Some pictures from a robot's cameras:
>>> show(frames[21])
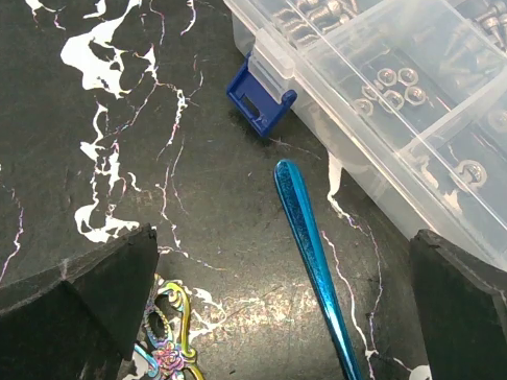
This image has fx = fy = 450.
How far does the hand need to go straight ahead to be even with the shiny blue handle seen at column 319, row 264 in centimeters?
0.5 cm more.
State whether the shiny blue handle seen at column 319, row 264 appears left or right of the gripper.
I'd say right.
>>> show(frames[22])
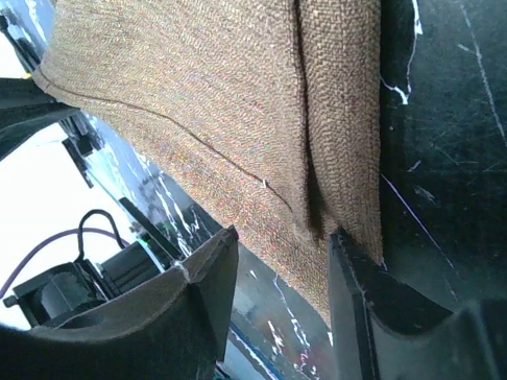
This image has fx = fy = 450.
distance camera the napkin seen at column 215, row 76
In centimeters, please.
The napkin seen at column 215, row 76 sits about 14.4 cm away.
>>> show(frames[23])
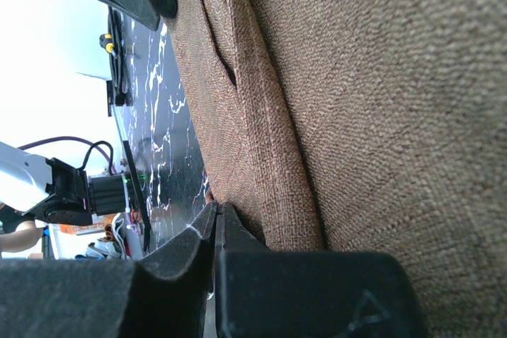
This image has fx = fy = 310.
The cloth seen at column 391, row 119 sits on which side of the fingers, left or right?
Going by the photo, right.
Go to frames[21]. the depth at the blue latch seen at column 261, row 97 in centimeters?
About 18.1 cm.
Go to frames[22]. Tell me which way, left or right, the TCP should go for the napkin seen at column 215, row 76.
That's left.
